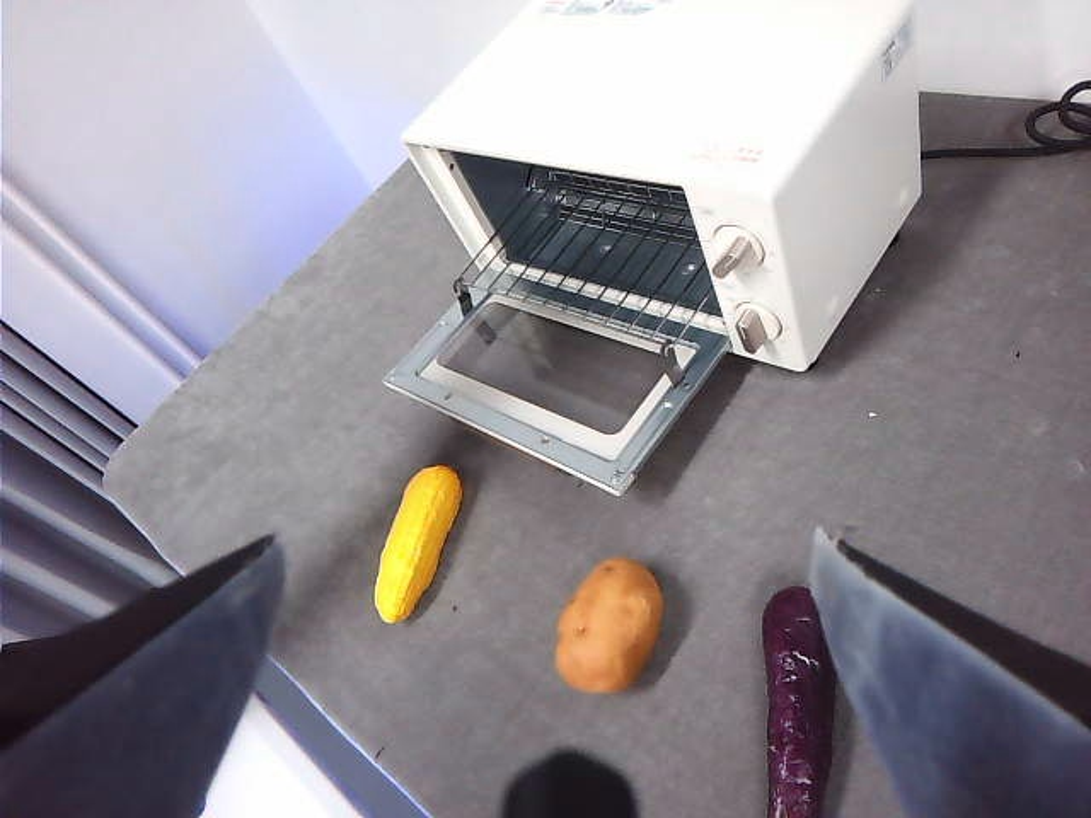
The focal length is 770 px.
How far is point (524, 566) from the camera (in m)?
0.61
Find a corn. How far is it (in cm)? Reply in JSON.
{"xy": [418, 544], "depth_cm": 61.5}
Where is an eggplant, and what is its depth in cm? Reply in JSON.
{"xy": [798, 697], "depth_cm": 44.3}
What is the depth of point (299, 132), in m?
1.57
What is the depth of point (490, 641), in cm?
57.9
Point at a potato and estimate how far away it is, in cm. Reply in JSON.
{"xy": [609, 624], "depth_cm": 49.4}
